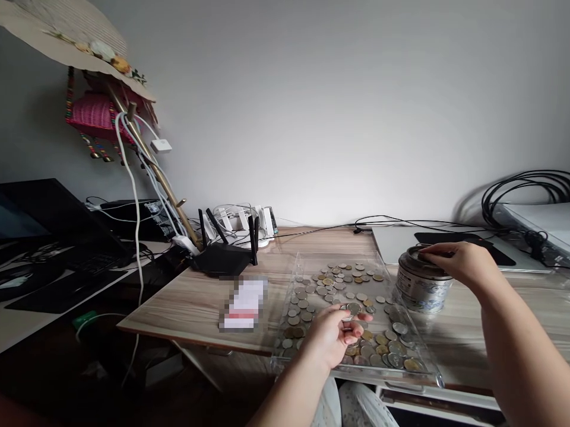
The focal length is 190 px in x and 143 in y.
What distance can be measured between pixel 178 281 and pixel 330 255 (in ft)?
1.583

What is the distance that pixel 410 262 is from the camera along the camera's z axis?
342mm

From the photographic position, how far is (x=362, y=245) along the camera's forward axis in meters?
0.656

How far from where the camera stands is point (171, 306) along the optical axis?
491mm

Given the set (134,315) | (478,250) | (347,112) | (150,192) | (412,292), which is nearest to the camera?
(478,250)

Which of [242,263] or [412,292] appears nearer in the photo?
[412,292]

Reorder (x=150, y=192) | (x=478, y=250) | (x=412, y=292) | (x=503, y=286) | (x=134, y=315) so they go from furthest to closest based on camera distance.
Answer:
(x=150, y=192), (x=134, y=315), (x=412, y=292), (x=478, y=250), (x=503, y=286)

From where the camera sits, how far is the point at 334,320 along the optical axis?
0.960 feet

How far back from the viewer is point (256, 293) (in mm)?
477

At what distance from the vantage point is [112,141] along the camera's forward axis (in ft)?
2.357

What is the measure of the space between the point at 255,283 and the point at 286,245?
10.56 inches

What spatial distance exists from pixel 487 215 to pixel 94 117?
4.502 feet

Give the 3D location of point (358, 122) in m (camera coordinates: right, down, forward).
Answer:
(0.487, -0.794, 1.181)

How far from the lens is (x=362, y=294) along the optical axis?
0.427m

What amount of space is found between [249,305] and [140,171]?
36.71 inches

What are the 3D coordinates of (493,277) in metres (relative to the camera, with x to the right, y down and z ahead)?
(0.291, 0.120, 0.243)

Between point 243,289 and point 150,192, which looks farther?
point 150,192

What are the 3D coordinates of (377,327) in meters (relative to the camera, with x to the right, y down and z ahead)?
(0.178, 0.292, 0.348)

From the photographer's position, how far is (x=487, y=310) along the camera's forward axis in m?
0.238

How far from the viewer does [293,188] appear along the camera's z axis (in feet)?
4.146

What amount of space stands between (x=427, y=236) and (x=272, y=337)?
62.5 centimetres

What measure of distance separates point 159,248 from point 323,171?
3.611ft
